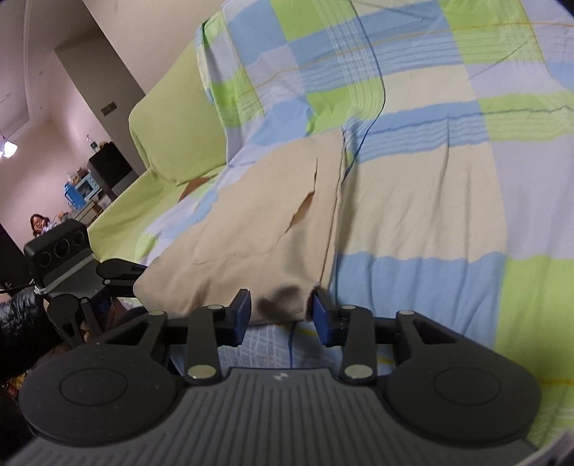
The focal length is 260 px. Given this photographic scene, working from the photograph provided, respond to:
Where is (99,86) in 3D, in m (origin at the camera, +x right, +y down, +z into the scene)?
(-1.749, -1.396, 1.876)

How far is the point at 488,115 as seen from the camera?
0.702 feet

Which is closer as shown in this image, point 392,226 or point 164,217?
point 392,226

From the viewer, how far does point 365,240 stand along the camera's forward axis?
0.189 metres

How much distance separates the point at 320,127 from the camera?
0.473m

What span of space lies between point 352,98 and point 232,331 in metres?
0.516

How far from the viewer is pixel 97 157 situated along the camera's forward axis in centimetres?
207.8

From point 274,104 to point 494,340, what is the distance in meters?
0.633

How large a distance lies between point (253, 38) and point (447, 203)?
1.971 feet

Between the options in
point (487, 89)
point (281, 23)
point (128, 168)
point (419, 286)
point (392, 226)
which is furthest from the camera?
point (128, 168)

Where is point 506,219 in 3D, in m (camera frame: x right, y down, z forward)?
(0.149, -0.007, 0.129)

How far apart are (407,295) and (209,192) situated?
1.460 ft

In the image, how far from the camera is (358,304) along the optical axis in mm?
155

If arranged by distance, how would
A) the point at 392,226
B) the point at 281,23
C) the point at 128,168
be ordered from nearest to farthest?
the point at 392,226 → the point at 281,23 → the point at 128,168

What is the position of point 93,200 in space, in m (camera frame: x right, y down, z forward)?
(-2.048, -0.322, 2.406)

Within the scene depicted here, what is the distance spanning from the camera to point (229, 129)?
0.666 m

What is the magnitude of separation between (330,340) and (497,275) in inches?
4.16

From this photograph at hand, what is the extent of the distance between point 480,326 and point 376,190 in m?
0.158

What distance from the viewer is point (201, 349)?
65 millimetres

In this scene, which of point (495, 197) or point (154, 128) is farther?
point (154, 128)

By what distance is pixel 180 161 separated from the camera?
106.2cm

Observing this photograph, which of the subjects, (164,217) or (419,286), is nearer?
(419,286)

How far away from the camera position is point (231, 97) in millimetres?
658
